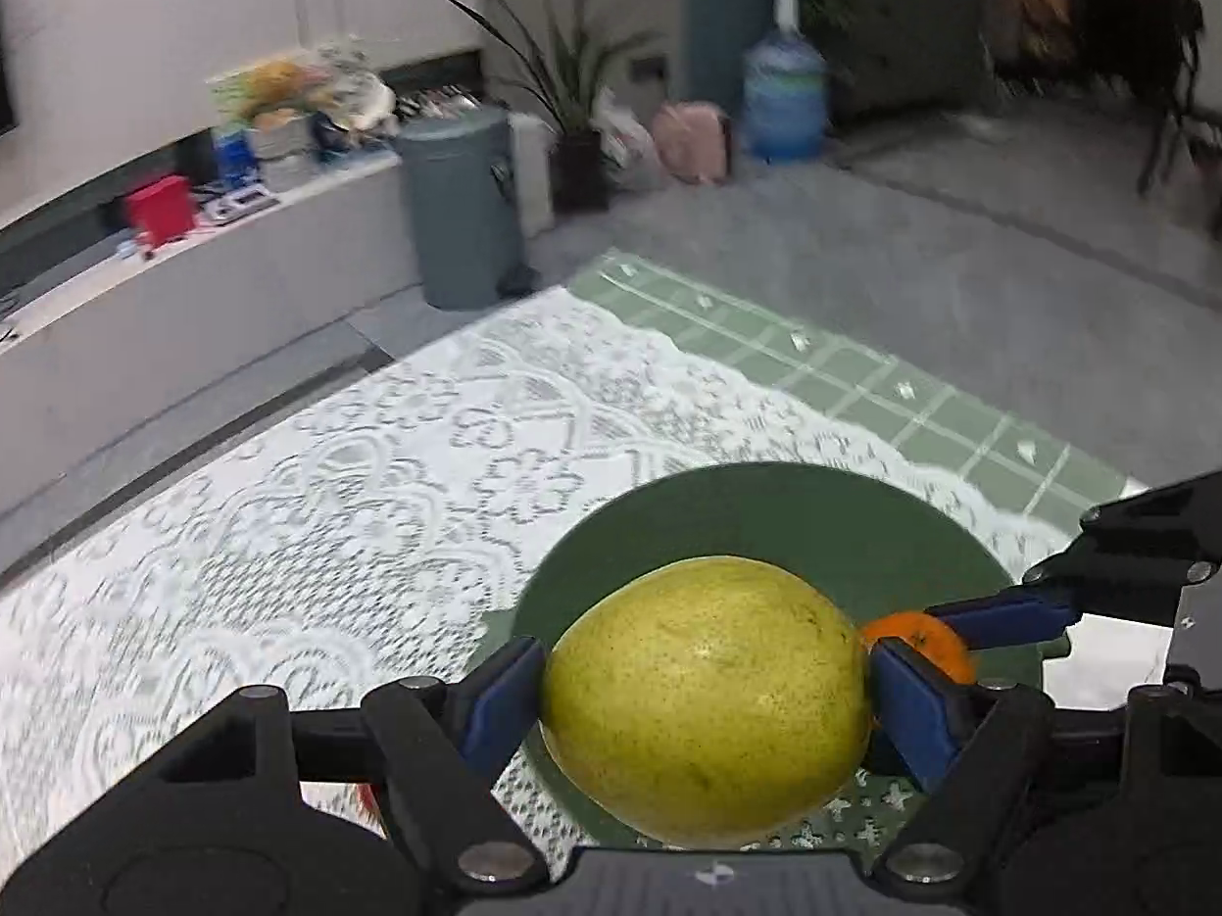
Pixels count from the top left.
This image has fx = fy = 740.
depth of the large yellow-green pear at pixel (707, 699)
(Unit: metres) 0.120
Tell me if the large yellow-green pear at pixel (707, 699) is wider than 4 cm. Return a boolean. true
